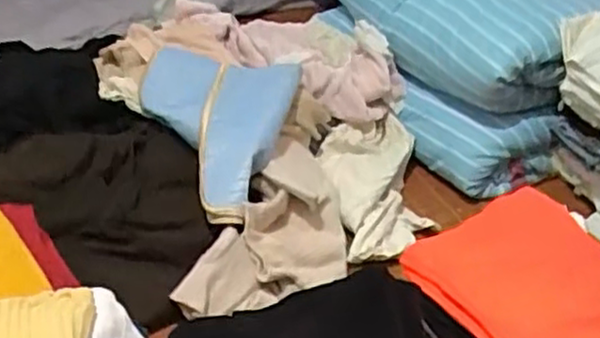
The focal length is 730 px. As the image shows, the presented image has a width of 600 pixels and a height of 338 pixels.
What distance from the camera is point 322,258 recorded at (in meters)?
1.193

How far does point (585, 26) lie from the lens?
125.0cm

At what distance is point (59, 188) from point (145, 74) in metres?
0.302

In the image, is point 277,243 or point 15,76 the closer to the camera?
point 277,243

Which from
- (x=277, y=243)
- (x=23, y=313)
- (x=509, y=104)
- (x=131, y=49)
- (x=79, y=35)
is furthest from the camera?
(x=79, y=35)

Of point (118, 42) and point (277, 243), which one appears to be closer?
point (277, 243)

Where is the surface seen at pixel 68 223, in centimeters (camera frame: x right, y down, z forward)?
(-40.3, 9.5, 127.3)

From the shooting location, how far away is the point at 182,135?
1.326 metres

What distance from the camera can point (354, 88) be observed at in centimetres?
145.6

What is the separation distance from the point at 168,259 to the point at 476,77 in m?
0.628

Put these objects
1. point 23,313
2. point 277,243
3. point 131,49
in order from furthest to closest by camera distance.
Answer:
point 131,49, point 277,243, point 23,313

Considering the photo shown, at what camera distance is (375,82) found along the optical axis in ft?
4.723

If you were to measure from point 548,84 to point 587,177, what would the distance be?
0.182 metres

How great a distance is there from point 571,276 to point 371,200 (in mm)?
507

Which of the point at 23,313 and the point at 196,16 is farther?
the point at 196,16

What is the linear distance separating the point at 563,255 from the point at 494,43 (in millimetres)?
532

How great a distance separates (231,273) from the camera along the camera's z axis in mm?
1121

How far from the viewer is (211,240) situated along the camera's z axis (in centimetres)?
115.6

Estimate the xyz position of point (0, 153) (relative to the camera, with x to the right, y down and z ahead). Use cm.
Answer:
(-55.2, -2.7, 135.6)

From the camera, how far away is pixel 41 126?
1380 mm

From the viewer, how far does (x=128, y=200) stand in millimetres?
1271

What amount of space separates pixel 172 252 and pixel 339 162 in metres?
0.401

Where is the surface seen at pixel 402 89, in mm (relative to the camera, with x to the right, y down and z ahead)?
(203, -155, 1428)
